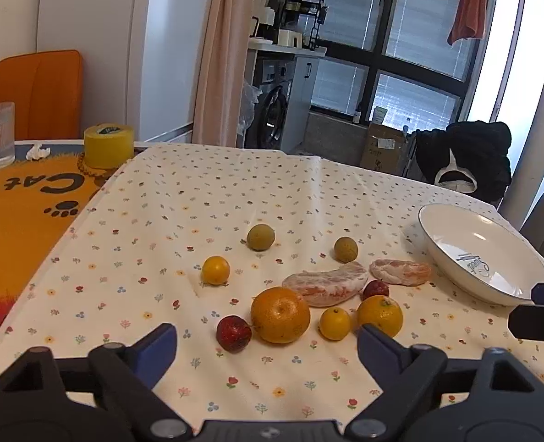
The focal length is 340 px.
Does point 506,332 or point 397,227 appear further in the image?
point 397,227

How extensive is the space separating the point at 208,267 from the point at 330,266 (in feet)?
0.42

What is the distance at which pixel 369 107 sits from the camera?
2722 mm

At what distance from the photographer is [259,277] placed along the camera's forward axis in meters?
0.31

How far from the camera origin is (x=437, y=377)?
0.08m

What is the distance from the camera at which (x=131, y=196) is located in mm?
371

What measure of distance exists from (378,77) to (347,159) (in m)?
0.78

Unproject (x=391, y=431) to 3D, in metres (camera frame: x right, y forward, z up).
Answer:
(0.024, 0.055, -0.041)

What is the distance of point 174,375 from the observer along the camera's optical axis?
204mm

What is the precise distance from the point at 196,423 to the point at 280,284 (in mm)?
153

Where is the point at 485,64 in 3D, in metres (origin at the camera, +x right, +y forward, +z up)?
(1.585, 1.989, 1.205)

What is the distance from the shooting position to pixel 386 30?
7.870 feet

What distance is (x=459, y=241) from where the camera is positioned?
16.70 inches

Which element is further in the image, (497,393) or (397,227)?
(397,227)

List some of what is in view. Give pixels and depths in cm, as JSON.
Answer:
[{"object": "orange mat", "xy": [15, 217], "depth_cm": 32.0}, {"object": "orange chair", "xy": [38, 92], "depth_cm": 82.7}, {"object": "white plate", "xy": [451, 240], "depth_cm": 42.2}, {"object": "yellow tape roll", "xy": [108, 144], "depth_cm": 44.5}, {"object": "flowered tablecloth", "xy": [227, 198], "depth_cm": 42.7}]

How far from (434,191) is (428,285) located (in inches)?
13.14

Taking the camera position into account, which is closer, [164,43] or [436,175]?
[164,43]

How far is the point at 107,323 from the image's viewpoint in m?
0.23
